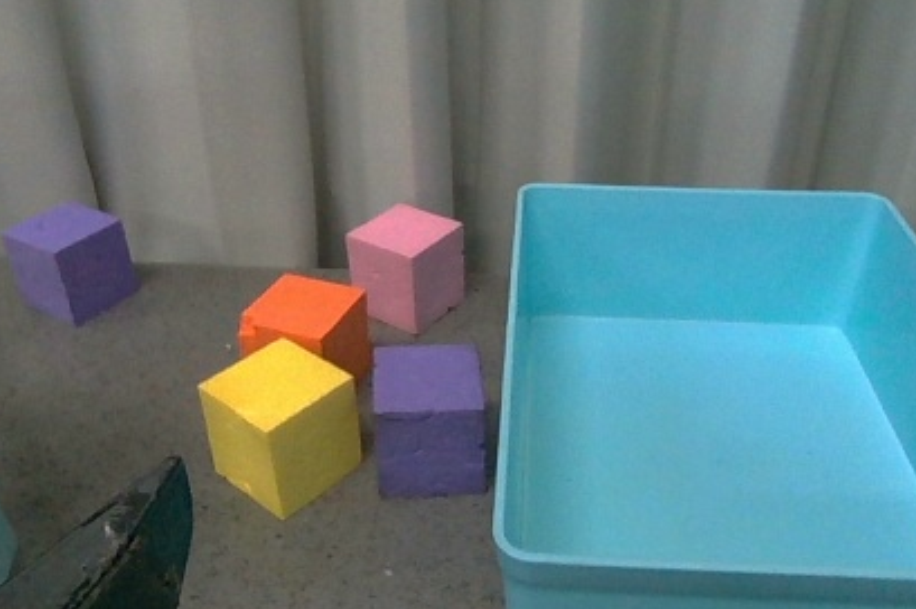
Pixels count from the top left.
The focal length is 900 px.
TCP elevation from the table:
27.6cm.
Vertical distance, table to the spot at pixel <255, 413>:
6.4cm.
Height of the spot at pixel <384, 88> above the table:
15.0cm.
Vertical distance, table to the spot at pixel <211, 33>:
19.0cm.
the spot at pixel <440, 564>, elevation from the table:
0.0cm.
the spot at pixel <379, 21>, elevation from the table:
19.7cm.
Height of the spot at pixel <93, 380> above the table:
0.0cm.
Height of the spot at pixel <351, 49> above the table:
17.3cm.
